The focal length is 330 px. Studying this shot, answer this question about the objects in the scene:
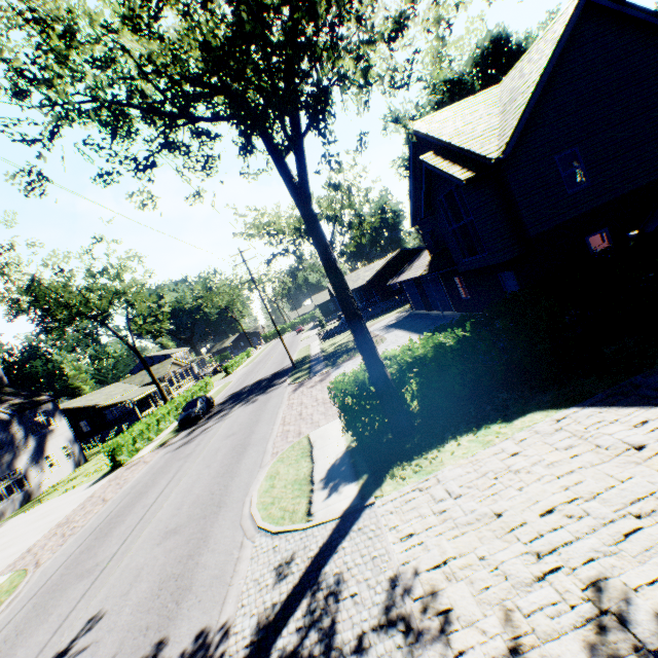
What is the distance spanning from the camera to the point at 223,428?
20.8m

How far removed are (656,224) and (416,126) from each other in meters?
13.4

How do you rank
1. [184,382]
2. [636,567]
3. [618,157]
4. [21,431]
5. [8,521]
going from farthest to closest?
[184,382]
[21,431]
[8,521]
[618,157]
[636,567]

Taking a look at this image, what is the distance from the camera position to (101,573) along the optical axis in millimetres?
9992

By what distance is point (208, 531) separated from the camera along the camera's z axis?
31.5 ft

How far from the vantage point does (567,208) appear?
13.5 m

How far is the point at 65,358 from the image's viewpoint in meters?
72.1

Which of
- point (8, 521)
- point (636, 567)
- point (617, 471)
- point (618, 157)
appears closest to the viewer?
point (636, 567)

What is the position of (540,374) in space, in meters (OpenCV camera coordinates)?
(6.19, 1.34, 9.64)

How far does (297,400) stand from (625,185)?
59.5 feet

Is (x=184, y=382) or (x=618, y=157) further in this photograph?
(x=184, y=382)

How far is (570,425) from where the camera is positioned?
23.5 feet

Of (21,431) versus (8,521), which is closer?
(8,521)

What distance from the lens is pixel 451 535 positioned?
19.1ft

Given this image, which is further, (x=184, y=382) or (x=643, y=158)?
(x=184, y=382)

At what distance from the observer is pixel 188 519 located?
10.8 m

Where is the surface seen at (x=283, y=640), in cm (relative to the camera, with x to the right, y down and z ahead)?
(-73, 495, 523)

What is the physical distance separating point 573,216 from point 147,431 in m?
31.0

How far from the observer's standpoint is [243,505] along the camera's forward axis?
10180mm

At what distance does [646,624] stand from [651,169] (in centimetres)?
1708

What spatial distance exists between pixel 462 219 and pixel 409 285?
13499 millimetres

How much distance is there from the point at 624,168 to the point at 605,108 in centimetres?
251

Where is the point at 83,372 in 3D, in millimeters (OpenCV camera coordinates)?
(-56877, 10135, 76312)
